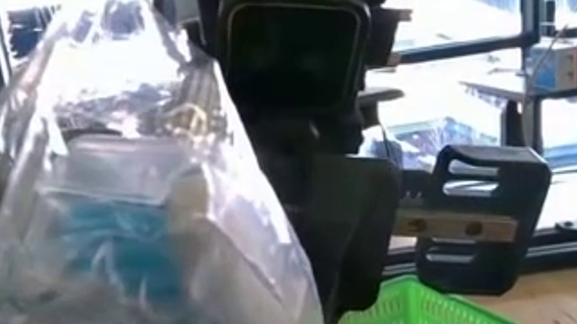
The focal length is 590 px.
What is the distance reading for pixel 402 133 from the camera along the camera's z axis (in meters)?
3.57

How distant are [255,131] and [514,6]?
11.919ft

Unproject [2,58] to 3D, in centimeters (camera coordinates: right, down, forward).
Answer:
(-163.3, -59.7, 320.5)

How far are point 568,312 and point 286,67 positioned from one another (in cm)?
45.0

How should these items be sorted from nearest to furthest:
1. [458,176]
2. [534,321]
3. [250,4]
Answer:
[250,4]
[458,176]
[534,321]

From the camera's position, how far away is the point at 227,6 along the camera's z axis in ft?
0.63

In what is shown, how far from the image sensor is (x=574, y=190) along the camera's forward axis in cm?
336.3

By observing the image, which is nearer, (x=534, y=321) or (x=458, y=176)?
(x=458, y=176)

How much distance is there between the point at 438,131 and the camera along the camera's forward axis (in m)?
3.56

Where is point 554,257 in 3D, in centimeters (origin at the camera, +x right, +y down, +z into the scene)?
(27.1, 10.1, 63.7)

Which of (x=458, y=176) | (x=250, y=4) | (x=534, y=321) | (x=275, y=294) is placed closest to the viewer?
(x=275, y=294)

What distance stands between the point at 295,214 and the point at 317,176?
0.050ft

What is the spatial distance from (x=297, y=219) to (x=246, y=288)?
0.11m

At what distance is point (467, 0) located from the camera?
11.518 ft

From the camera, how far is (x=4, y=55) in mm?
3207

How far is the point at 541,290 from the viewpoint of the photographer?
592mm

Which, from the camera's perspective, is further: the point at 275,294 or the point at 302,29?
the point at 302,29

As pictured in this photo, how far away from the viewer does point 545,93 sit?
2249 millimetres

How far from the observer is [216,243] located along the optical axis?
3.00 inches

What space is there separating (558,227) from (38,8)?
3.17 metres

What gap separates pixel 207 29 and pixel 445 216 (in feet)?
0.41

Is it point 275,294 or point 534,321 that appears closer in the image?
point 275,294

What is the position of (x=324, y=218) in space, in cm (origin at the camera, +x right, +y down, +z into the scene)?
(1.1, 1.8, 18.8)
